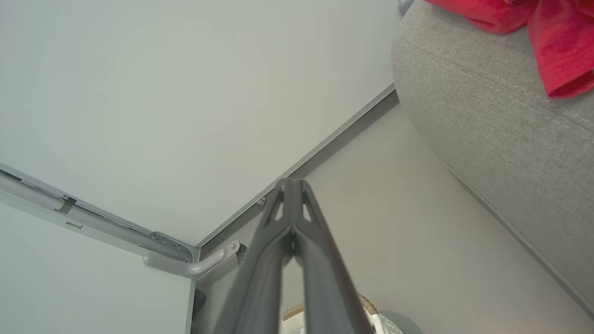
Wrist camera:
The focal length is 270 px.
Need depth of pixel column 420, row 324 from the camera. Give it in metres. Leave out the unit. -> 0.448
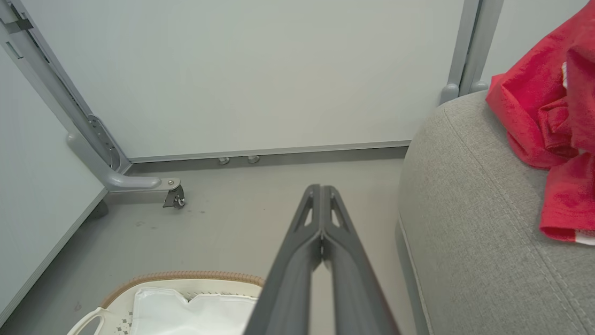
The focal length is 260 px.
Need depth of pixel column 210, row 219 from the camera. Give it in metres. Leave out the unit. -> 0.715
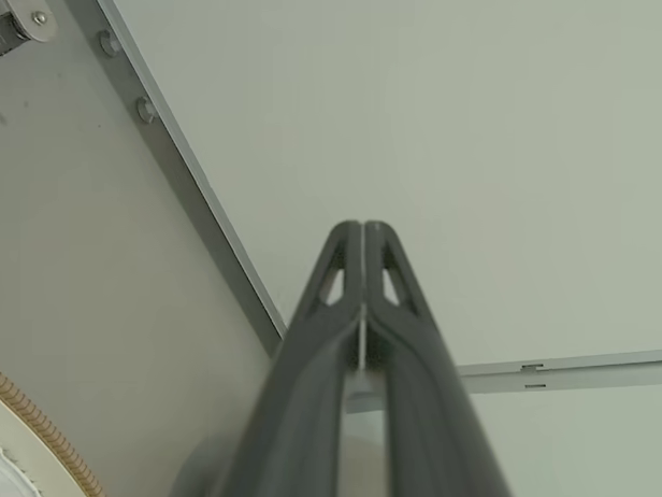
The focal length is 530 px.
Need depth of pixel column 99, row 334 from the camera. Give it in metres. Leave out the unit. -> 0.648
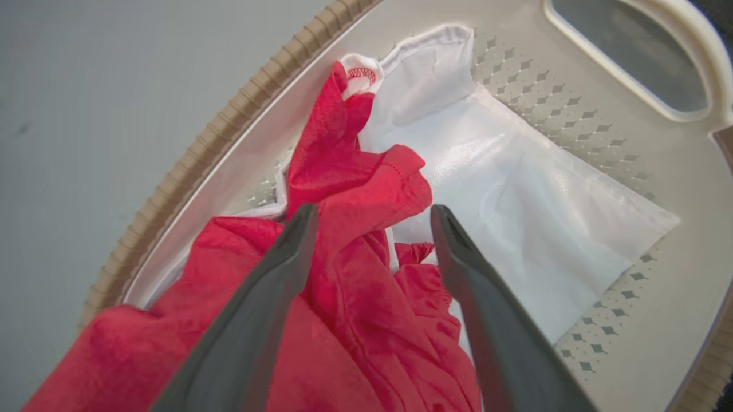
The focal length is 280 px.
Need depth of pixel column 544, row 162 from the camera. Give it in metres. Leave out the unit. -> 0.205
